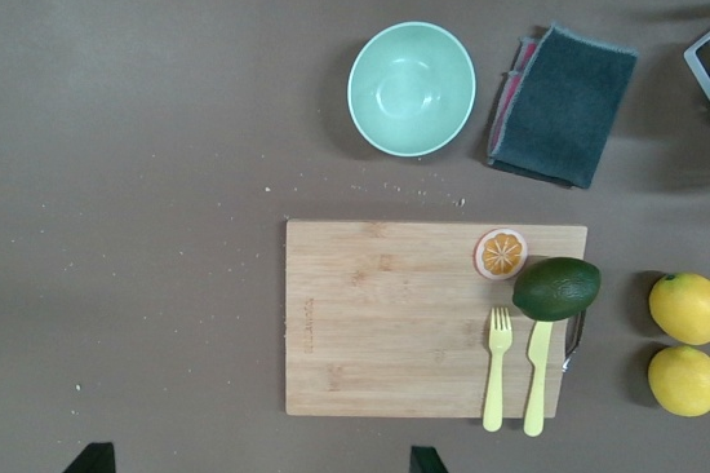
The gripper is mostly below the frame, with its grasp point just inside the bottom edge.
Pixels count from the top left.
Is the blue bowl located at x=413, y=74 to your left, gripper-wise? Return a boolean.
false
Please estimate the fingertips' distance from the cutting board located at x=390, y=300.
~41.8 centimeters
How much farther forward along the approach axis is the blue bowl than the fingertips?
~36.0 centimeters
